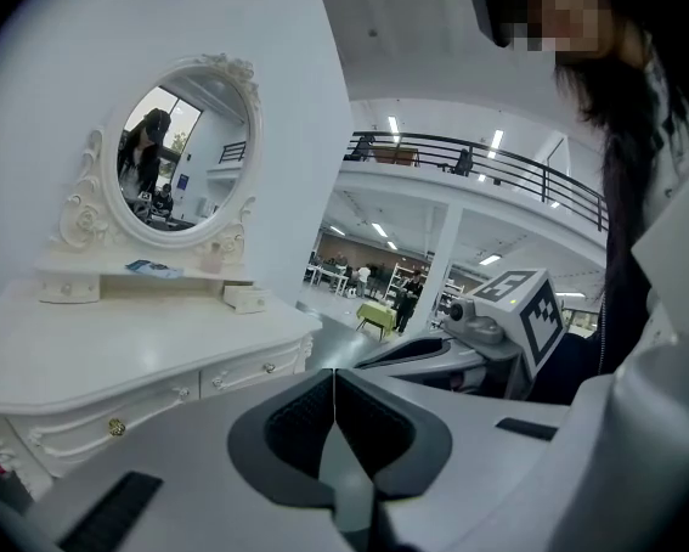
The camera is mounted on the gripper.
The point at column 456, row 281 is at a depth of 471.6 cm.
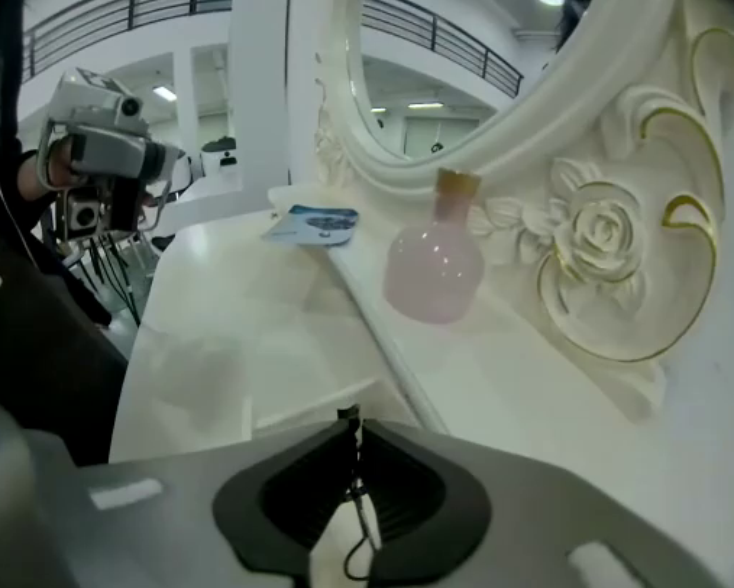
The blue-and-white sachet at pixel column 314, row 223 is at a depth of 30.0 cm.
